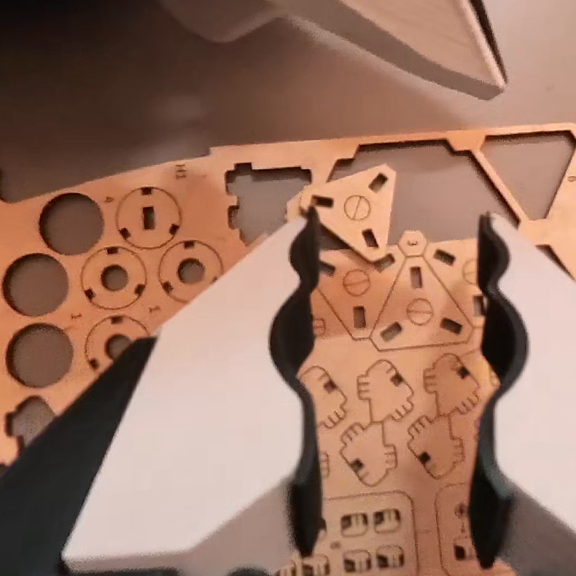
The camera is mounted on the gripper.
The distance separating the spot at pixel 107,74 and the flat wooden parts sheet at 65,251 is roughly 5.4 centimeters.
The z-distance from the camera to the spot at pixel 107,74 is 18.6 centimeters.
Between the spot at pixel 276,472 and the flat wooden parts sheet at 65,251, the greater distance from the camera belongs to the flat wooden parts sheet at 65,251.
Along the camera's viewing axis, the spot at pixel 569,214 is 16.4 centimeters out.
